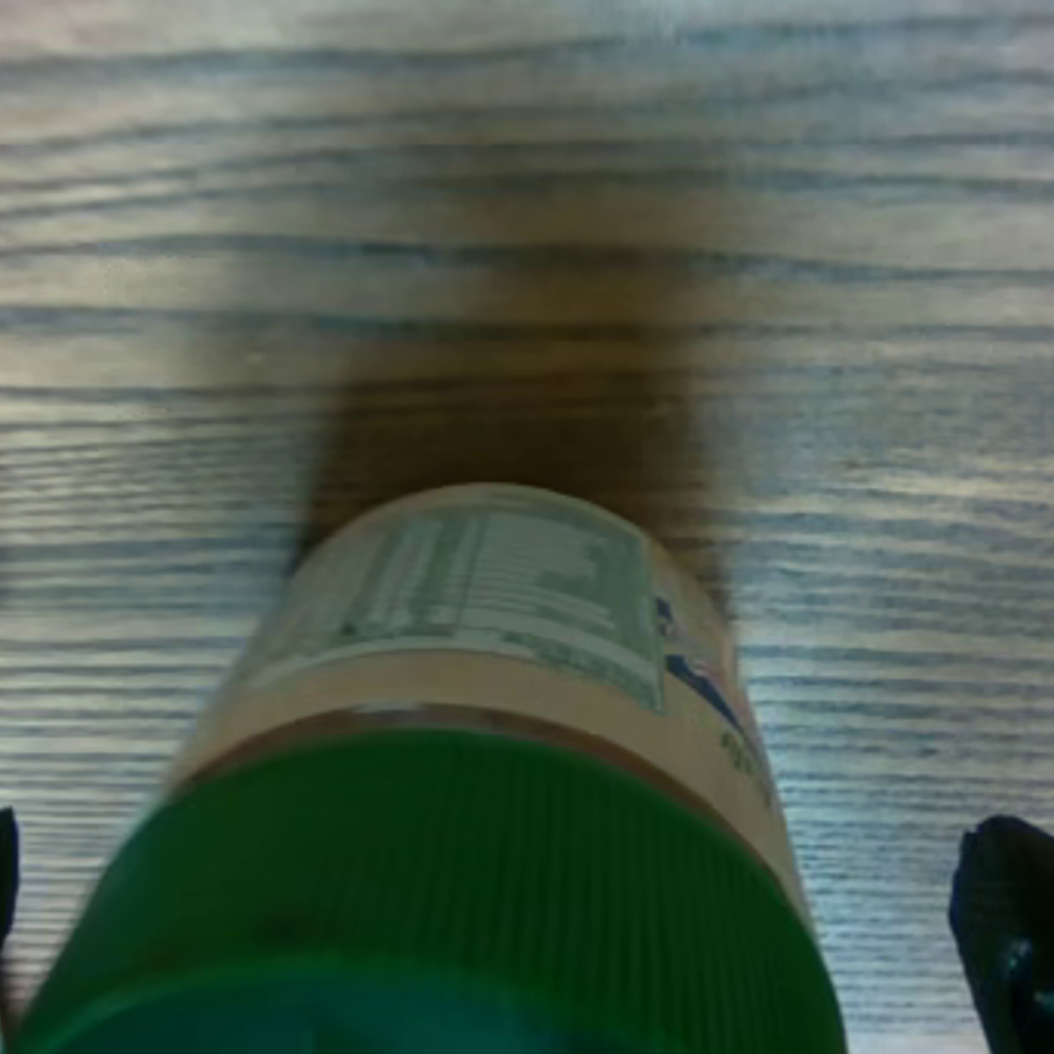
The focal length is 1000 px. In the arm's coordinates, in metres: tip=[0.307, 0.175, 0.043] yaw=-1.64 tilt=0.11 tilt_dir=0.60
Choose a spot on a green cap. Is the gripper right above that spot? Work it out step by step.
Green cap: pixel (407, 889)
Going straight down, the gripper lands at: (507, 628)
Error right in the picture ≈ -0.003 m
Error up in the picture ≈ 0.020 m, after correcting for the viewing angle (in raw pixels, the point is below the landing spot)
Picture right, in the arm's axes = (cos(yaw), sin(yaw)) = (cos(-1.64), sin(-1.64)) = (-0.069, -0.998)
Picture up, in the arm's axes = (-sin(yaw), cos(yaw)) = (0.998, -0.069)
Move = error right × picture right + error up × picture up = -0.003 × (-0.069, -0.998) + 0.020 × (0.998, -0.069) = (0.020, 0.002) m
Goal = tip + move = (0.307, 0.175) + (0.020, 0.002) = (0.327, 0.177) m
Length of the move = √(0.020² + 0.002²) = 0.02010 m
Lined up (within 0.02 m)? 0.02010 ≥ 0.02, so no
